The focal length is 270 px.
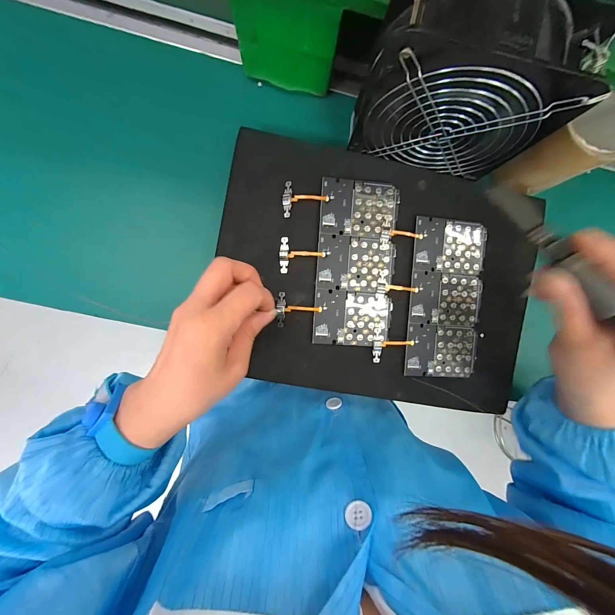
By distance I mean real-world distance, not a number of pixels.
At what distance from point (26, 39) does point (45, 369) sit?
6.250 ft

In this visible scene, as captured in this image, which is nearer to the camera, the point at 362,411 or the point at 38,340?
the point at 362,411

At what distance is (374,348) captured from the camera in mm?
282

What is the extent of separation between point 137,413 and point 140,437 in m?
0.016

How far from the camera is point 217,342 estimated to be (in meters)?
0.184

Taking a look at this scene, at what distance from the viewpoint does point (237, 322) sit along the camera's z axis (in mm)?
193

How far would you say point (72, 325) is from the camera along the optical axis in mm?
1674

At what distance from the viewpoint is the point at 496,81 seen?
18.1cm

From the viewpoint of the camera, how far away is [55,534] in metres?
0.190

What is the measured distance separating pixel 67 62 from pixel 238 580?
60.1 cm

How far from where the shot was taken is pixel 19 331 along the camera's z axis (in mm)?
1391

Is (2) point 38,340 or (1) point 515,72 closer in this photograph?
(1) point 515,72

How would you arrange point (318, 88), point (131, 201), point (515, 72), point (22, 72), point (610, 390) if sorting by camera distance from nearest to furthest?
1. point (515, 72)
2. point (610, 390)
3. point (318, 88)
4. point (22, 72)
5. point (131, 201)

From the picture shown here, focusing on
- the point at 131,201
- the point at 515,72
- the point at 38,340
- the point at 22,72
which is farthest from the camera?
the point at 38,340

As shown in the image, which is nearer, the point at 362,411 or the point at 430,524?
the point at 430,524

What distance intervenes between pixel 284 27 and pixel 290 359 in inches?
11.58

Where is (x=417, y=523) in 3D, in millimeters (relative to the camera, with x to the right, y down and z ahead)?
(83, 163, 204)

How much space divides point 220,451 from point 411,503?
0.193 m

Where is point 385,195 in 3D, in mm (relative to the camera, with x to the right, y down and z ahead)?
(80, -115, 279)

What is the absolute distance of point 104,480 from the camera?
18.7cm

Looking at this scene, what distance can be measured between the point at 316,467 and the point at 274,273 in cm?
18.4

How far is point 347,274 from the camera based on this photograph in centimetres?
27.9

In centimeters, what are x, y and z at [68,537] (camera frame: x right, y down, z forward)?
(-17.0, 16.4, 19.4)
